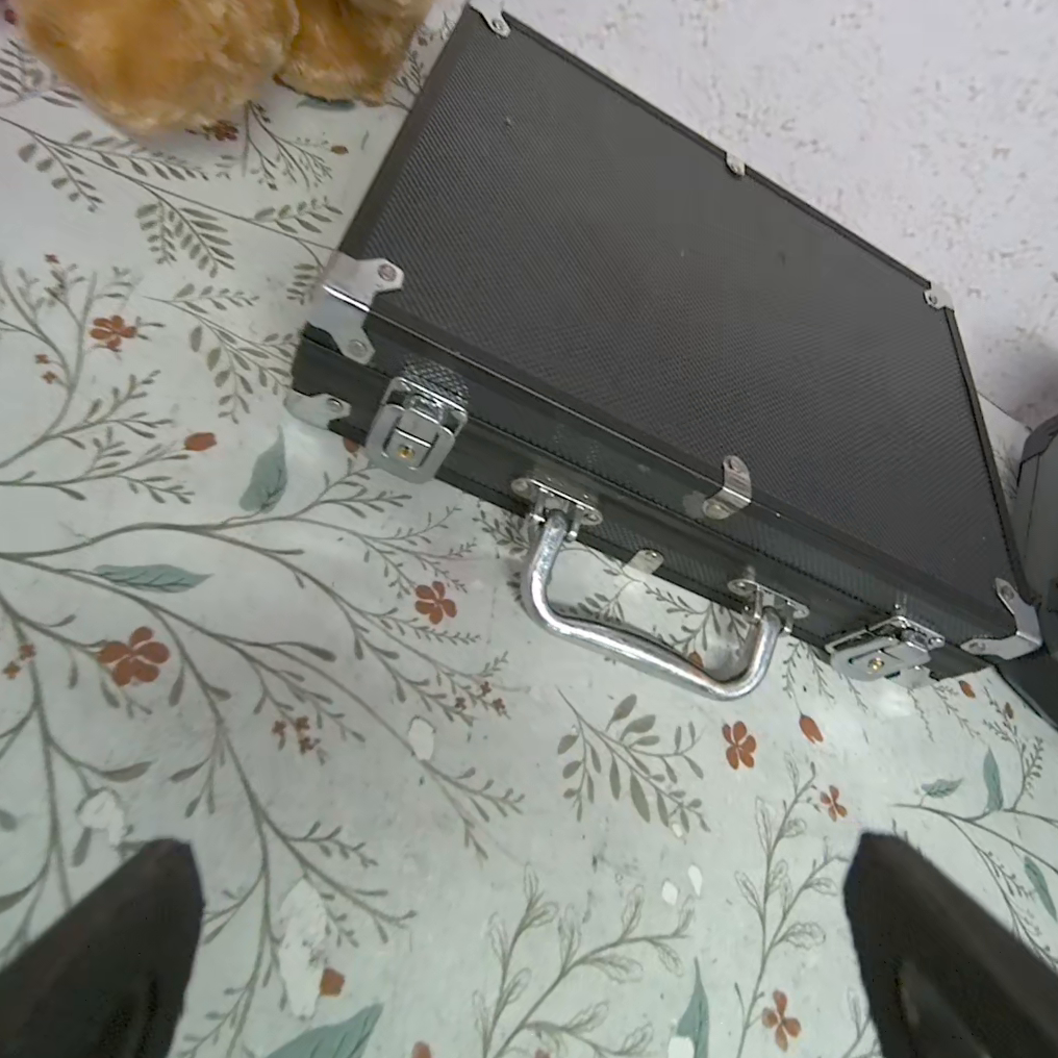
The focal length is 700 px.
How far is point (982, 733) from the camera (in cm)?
31.3
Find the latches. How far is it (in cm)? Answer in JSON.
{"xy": [416, 419], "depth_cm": 22.2}
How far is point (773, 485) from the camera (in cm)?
24.5
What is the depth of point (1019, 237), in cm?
44.3
